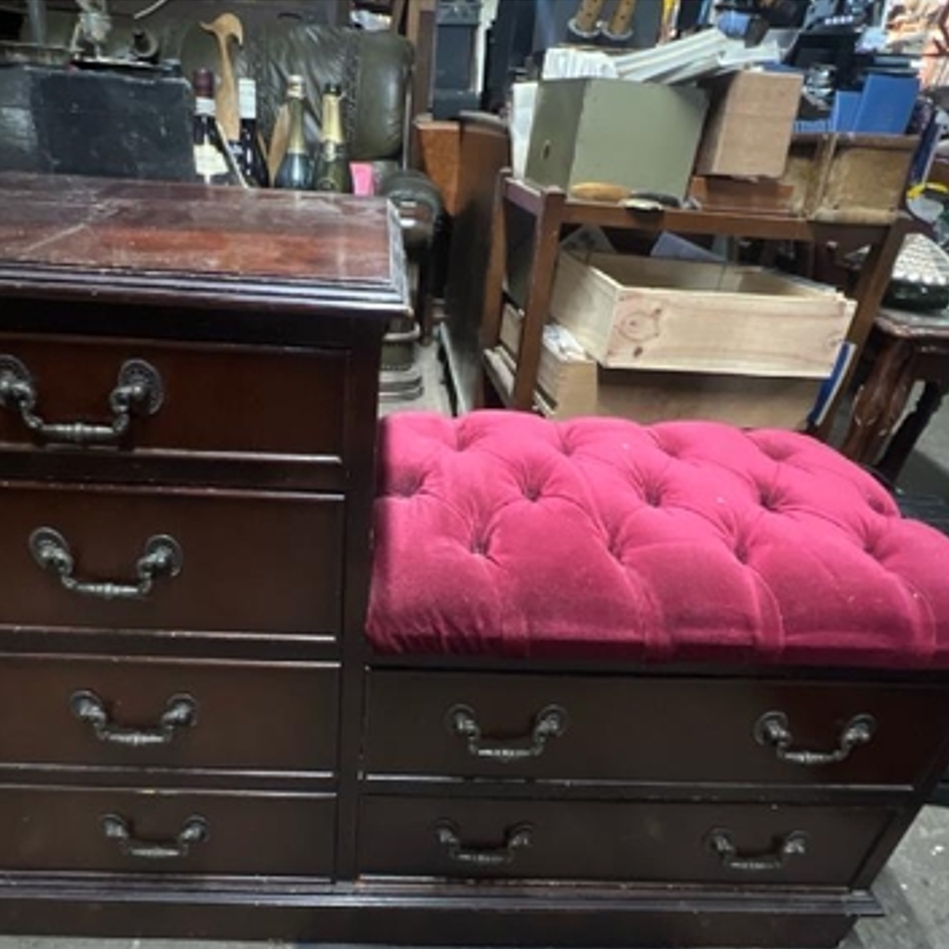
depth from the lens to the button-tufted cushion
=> 26.4 in
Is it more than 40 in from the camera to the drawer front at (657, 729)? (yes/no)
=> No
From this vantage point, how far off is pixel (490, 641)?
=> 25.1 in
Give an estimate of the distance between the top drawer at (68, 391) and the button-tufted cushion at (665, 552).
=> 18.0 in
